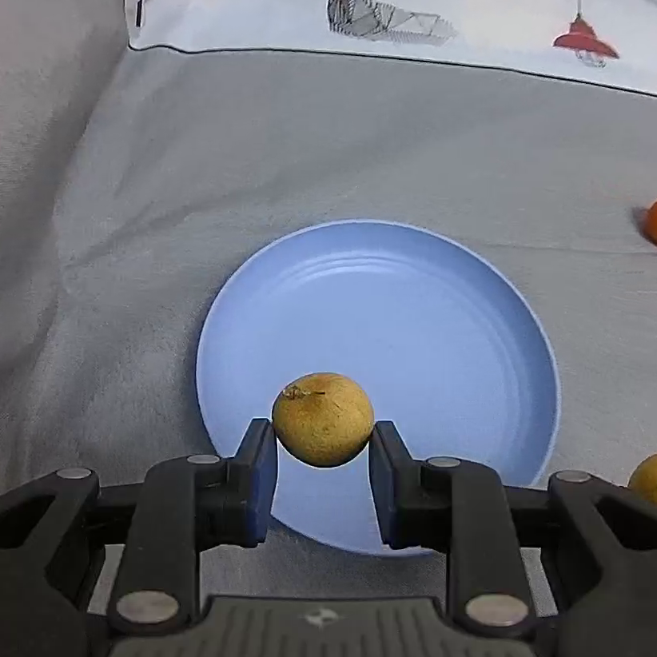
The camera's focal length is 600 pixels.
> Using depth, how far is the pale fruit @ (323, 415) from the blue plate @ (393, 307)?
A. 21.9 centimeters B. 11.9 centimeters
A
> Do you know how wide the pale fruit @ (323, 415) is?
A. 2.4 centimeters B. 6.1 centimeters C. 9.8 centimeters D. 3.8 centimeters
A
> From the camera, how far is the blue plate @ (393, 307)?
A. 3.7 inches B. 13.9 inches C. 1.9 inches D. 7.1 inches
B
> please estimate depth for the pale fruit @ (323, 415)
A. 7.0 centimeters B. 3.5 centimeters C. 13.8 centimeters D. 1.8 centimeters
C
